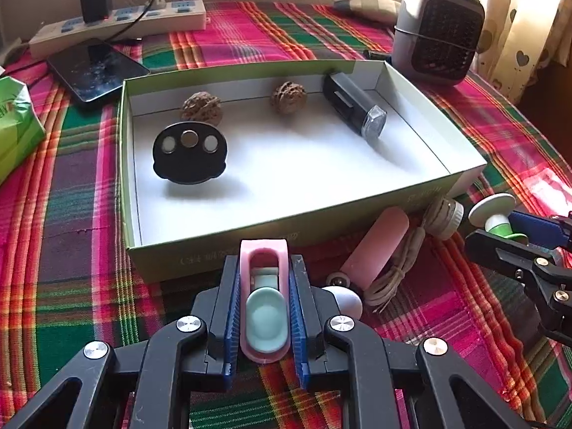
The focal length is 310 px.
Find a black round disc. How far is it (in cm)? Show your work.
Position in the image: (190, 153)
Endpoints: (152, 153), (227, 153)
Span in pixels = 227 - 152 = 75 px
True span ≈ 4.6 cm
Distance from the camera = focal length × true span / span in pixels = 310 × 4.6 / 75 = 19.0 cm
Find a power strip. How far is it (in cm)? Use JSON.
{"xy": [120, 24], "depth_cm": 32.2}
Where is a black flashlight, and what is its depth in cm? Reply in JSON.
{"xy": [355, 105], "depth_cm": 22.8}
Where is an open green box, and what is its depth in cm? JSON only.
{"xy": [288, 227], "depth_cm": 14.3}
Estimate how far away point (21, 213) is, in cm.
15.9
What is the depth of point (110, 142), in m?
0.208
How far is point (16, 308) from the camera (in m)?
0.120
